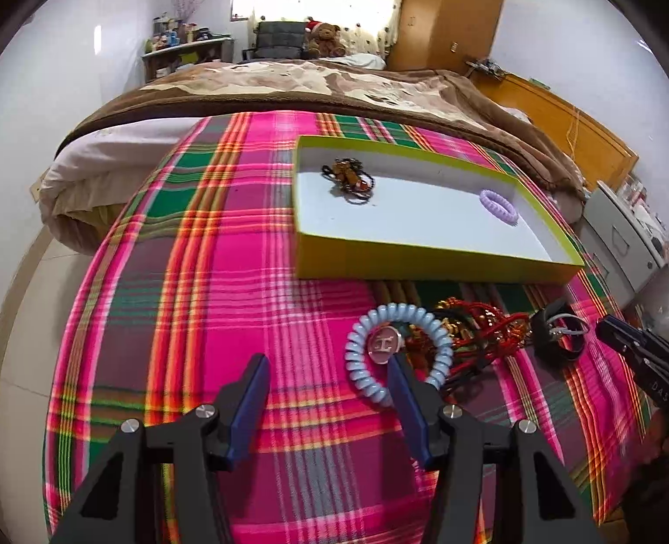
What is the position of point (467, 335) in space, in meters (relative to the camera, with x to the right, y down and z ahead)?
(0.078, 0.036, 0.140)

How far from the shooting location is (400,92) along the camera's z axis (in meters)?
1.028

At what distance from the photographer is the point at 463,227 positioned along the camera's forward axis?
0.744 feet

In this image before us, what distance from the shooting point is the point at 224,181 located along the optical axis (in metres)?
0.220

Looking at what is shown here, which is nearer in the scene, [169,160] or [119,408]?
[119,408]

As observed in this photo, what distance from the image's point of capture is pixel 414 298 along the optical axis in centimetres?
16.5

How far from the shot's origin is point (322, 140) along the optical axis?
237 mm

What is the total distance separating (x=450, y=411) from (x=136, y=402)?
0.452 ft

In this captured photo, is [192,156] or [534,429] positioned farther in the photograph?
[192,156]

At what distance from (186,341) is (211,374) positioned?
0.92 inches

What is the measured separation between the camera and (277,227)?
0.188m

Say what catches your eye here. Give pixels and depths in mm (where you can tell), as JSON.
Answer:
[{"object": "yellow-green box", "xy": [419, 260], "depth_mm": 154}, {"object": "purple coil", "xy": [500, 206], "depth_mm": 260}, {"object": "light blue coil bracelet", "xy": [362, 369]}, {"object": "beaded bracelet", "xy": [349, 179]}]

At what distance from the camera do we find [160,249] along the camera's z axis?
6.19 inches

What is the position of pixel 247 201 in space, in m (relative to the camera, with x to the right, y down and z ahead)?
(-0.070, -0.058, 0.205)

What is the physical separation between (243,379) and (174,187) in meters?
0.197

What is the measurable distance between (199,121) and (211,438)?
1.395 feet

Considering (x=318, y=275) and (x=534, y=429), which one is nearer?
(x=534, y=429)

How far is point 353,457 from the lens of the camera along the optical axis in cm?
9.9
